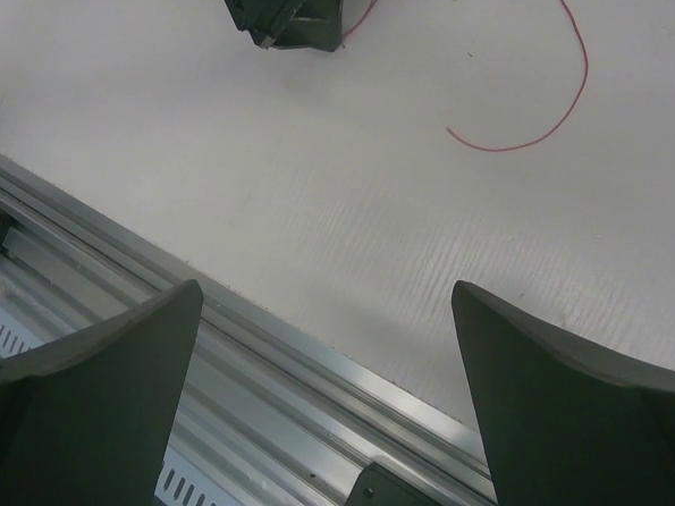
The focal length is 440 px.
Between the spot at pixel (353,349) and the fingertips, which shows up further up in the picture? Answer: the fingertips
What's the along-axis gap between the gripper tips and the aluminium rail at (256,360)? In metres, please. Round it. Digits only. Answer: 0.06
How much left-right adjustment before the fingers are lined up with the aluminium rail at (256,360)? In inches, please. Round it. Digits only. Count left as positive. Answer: +2
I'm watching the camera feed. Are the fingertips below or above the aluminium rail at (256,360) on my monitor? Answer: above
